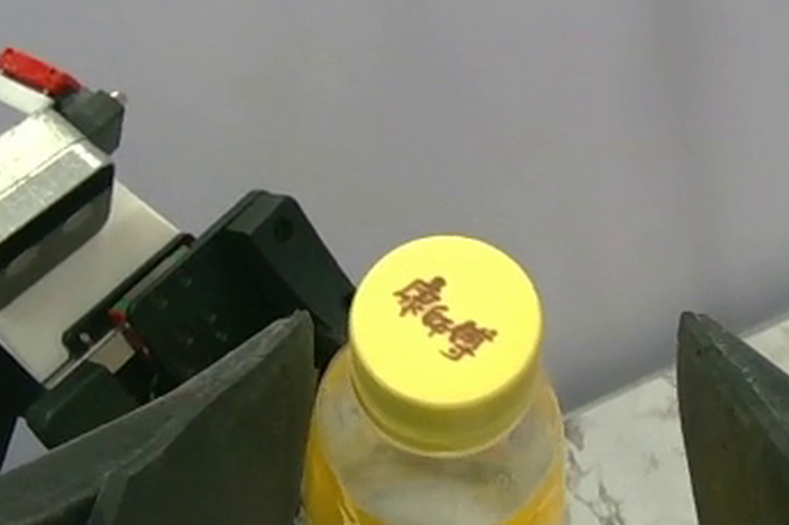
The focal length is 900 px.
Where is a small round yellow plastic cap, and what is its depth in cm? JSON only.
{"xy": [446, 310], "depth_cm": 13.5}
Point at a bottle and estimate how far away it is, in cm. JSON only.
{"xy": [395, 498], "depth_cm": 19.1}
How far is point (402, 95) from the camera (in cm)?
66.2
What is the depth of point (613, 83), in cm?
72.2
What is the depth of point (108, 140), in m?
0.236
